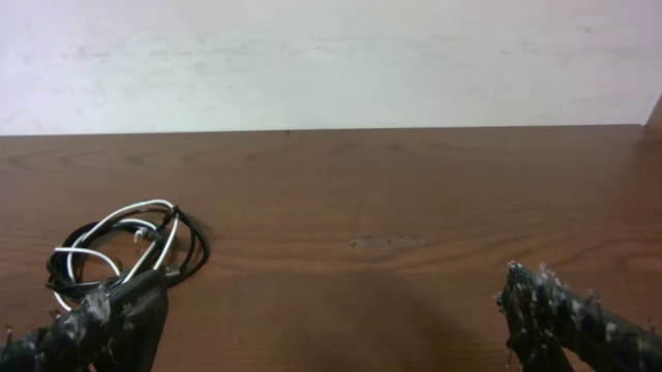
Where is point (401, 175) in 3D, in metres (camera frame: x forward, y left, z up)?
(0.476, -0.105, 0.013)

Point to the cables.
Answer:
[123, 248]

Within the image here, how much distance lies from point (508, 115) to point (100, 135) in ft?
2.456

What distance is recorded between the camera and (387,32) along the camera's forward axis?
0.531 metres

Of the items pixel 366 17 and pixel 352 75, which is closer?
pixel 366 17

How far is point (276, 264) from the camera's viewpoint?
0.336m

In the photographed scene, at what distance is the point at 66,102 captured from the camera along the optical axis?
59.7 centimetres

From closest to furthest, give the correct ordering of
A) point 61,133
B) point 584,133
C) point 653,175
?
point 653,175 < point 584,133 < point 61,133

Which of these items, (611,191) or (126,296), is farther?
(611,191)

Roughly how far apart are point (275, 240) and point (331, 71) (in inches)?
12.84

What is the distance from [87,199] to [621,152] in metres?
0.789

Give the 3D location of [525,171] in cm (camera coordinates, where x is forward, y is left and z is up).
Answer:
(47.9, -28.5, 1.9)

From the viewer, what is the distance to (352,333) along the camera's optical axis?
0.269 m

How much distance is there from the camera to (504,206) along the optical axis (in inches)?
16.07

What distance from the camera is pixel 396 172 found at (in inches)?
19.07

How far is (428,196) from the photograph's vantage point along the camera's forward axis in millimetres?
429

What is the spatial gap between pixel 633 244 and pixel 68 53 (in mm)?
827

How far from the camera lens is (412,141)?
57.2cm
